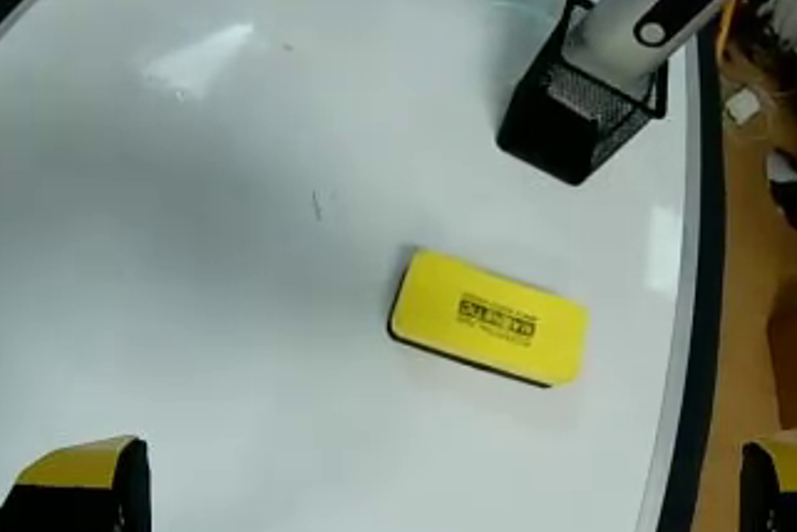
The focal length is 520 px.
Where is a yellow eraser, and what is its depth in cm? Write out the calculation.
Position in the image: (463, 311)
Endpoints: (477, 366), (505, 278)
Span in pixels = sqrt((505 - 477)^2 + (366 - 278)^2) = 92 px
True span: about 5.1 cm
Distance = focal length * true span / span in pixels = 520 * 5.1 / 92 = 28.8 cm
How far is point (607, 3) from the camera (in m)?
0.27
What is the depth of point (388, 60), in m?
0.37
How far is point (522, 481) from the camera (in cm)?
27.3
